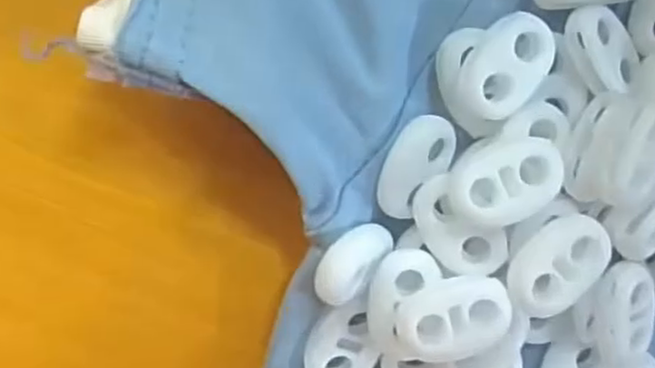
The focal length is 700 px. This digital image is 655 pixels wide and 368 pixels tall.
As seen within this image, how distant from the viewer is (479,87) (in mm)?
133

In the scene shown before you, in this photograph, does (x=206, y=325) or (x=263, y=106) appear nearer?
(x=263, y=106)

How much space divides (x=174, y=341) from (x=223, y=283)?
17 mm

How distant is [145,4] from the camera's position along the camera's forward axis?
11.8 centimetres

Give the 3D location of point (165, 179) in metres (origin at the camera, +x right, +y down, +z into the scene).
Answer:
(-0.033, -0.001, 0.155)

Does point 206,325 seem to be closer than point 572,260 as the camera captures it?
No

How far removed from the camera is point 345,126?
13.5 cm

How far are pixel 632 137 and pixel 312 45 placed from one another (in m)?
0.063

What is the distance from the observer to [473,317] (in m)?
0.133

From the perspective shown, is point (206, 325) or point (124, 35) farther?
point (206, 325)

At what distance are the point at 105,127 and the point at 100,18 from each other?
41mm

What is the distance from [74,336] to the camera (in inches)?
6.42

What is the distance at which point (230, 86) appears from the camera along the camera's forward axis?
0.397 ft

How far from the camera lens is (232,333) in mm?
158

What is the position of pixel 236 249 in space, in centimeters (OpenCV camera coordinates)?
(-1.9, 1.4, 15.5)

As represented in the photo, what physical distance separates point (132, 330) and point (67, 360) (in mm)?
15

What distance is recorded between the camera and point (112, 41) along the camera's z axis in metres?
0.116

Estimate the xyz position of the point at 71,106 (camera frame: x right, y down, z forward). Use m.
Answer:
(-0.052, -0.016, 0.154)

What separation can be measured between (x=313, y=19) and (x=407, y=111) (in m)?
0.027

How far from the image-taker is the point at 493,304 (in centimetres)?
13.2
